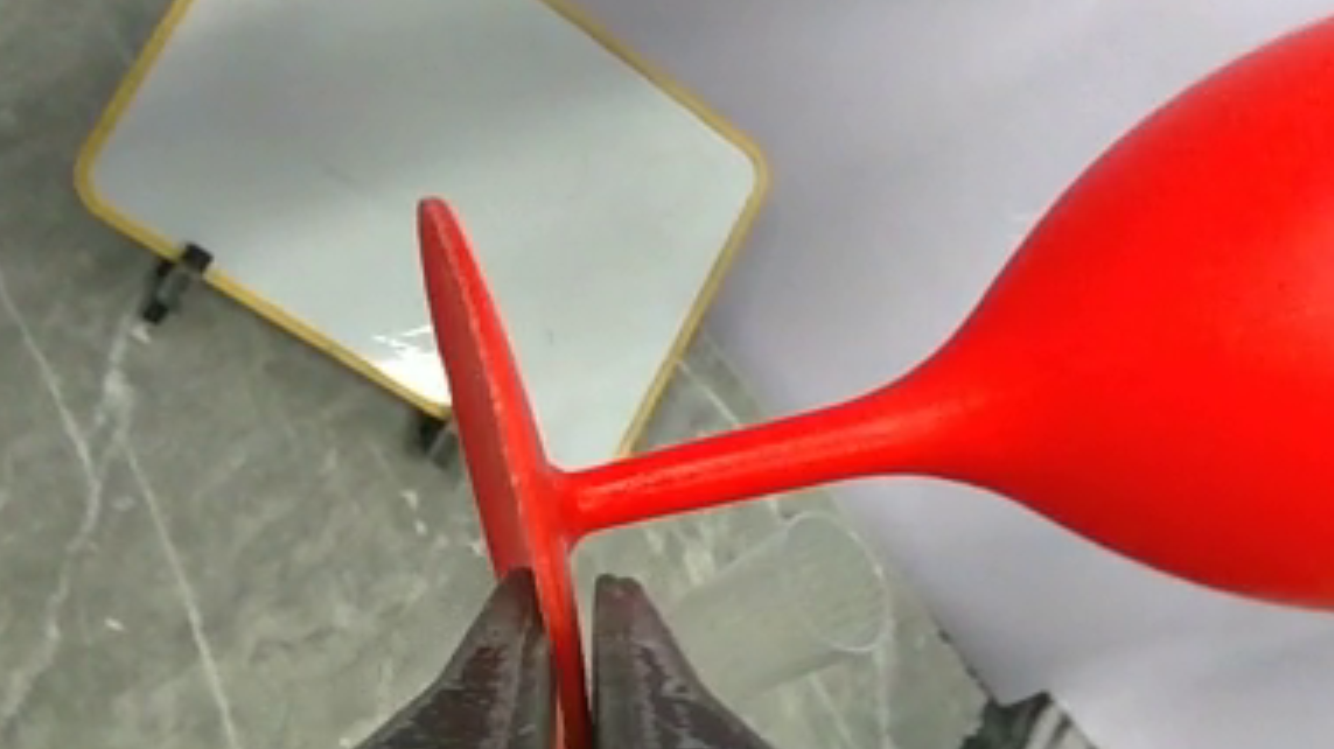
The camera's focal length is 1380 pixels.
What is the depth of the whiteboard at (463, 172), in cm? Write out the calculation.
Physical size: about 29.8 cm
Opposite edges: (177, 1), (699, 314)
Size in the image = sqrt((699 - 177)^2 + (314 - 1)^2) = 609 px
Distance = focal length * physical size / size in the image = 1380 * 29.8 / 609 = 67.5 cm
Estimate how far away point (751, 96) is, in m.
0.837
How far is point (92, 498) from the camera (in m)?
0.564
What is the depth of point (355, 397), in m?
0.672
